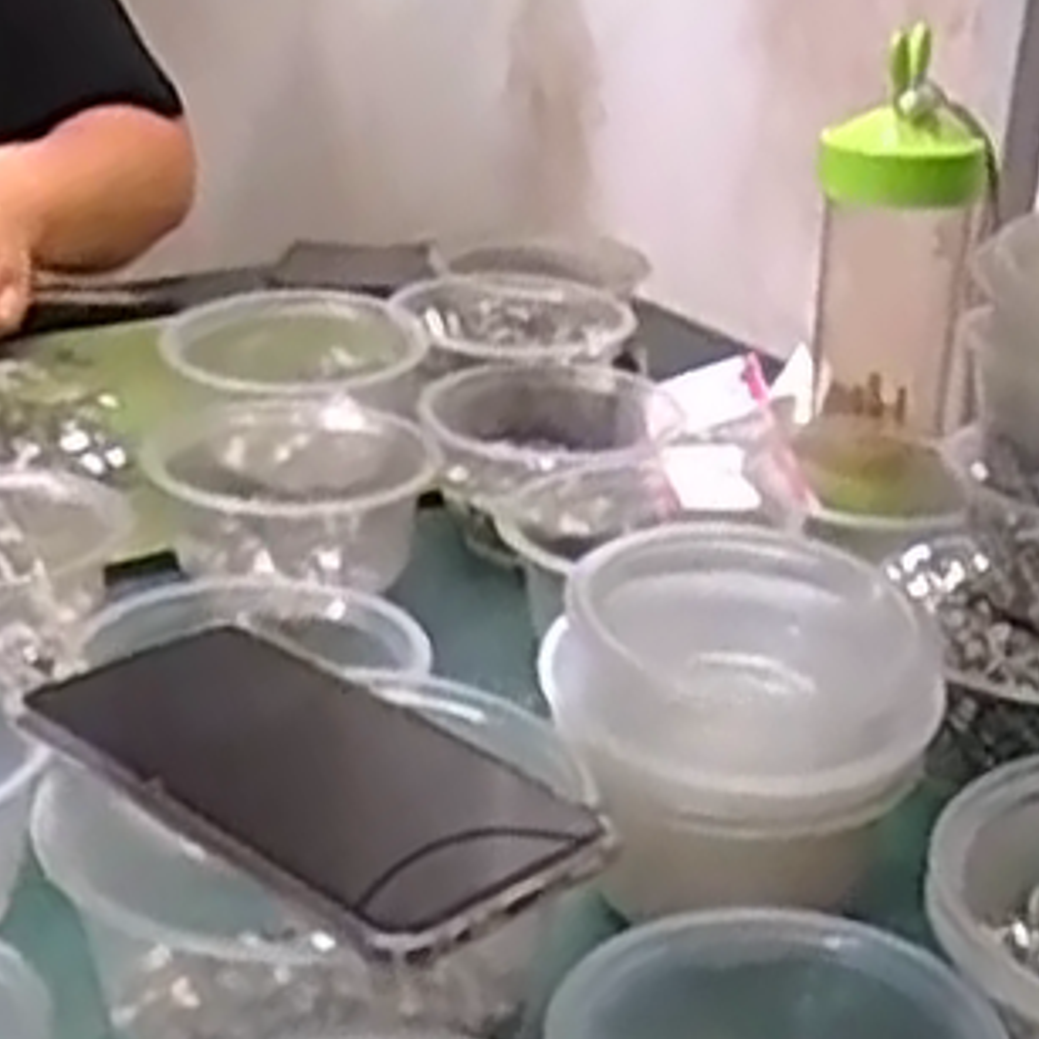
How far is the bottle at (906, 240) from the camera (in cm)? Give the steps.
Opposite edges: (918, 23), (878, 516)
Physical size: about 22.5 cm
Size in pixels = sqrt((918 - 878)^2 + (516 - 23)^2) = 495 px
Focal length: about 2050 px
Depth = focal length * physical size / size in pixels = 2050 * 22.5 / 495 = 93.2 cm
